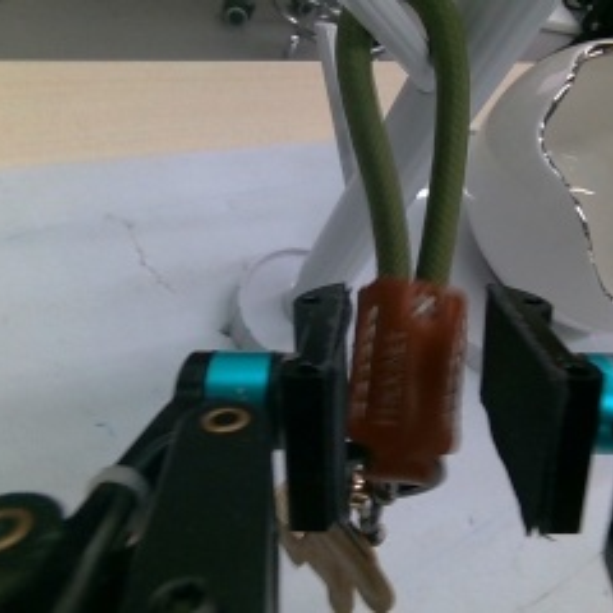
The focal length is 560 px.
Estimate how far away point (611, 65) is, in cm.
23.8
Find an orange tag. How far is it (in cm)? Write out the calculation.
Position in the image: (412, 312)
Opposite edges: (398, 480), (415, 281)
Apparent span = sqrt((415 - 398)**2 + (480 - 281)**2) = 200 px
Real span ~ 3.4 cm
Distance = focal length * real span / apparent span = 560 * 3.4 / 200 = 9.5 cm
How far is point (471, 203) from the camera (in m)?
0.26
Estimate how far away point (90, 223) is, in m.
0.23
